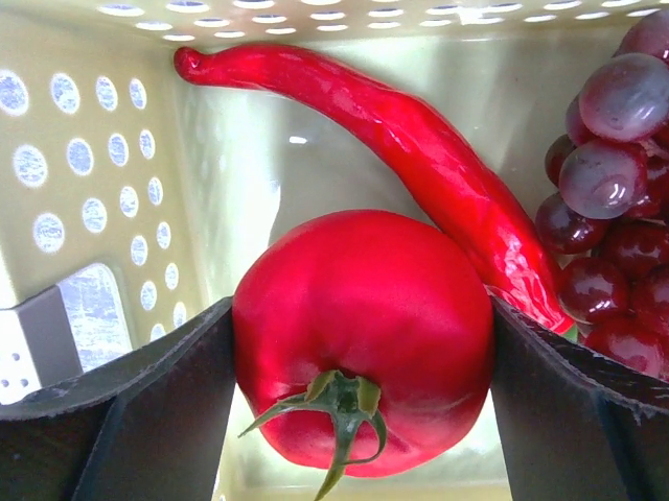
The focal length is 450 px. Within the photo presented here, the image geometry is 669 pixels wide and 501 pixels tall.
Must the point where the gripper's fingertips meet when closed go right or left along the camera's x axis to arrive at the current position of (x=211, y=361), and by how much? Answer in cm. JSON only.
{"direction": "left", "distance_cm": 3.5}

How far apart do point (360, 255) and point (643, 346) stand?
85 mm

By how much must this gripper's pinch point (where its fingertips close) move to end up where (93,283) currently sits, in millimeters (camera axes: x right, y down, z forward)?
(-107, -6, 41)

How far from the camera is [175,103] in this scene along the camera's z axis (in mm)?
162

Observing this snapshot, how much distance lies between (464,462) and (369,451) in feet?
0.395

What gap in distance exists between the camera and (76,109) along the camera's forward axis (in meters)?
0.112

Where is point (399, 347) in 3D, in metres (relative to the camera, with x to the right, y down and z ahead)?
(0.015, 0.021, 0.099)

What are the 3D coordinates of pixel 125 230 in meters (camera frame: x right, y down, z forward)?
(-0.058, -0.006, 0.132)

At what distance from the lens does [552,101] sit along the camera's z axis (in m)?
0.152

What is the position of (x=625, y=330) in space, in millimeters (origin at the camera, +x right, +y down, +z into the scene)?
(82, 23, 121)

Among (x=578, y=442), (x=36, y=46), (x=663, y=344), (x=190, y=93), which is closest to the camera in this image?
(x=578, y=442)

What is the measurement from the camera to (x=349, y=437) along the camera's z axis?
0.317 ft

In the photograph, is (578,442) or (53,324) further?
(53,324)

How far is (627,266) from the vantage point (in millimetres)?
120

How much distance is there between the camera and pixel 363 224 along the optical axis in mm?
113

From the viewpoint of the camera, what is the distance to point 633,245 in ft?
0.391

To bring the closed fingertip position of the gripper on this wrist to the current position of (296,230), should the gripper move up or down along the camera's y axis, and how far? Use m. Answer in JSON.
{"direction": "up", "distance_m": 0.024}

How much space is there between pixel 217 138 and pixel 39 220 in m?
0.077

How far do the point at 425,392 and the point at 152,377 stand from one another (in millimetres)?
57

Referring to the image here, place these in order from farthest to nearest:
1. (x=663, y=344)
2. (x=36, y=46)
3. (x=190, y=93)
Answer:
(x=190, y=93) > (x=663, y=344) > (x=36, y=46)

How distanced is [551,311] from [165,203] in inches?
5.20

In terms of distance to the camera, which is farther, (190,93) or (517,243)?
(190,93)

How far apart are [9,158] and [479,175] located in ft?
0.381

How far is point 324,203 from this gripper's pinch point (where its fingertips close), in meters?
0.045

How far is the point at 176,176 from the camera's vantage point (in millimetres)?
166

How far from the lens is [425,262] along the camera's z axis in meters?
0.106
